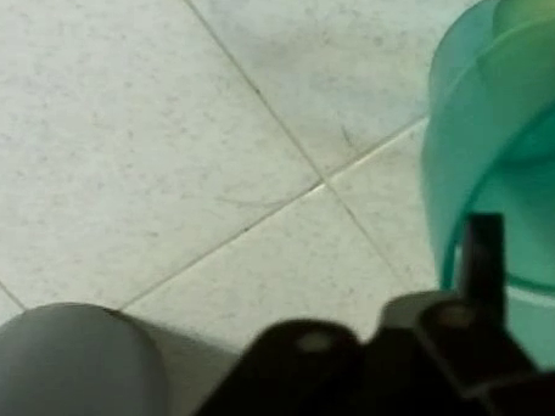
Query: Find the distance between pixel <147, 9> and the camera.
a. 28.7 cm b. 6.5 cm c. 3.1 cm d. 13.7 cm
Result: a.
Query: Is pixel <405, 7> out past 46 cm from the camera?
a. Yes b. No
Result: b.
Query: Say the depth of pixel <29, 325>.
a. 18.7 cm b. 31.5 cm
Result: b.
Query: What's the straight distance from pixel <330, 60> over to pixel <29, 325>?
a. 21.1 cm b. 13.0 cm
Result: b.
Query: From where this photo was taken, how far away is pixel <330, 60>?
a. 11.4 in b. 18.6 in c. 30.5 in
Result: a.
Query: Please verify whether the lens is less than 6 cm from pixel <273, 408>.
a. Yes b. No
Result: b.
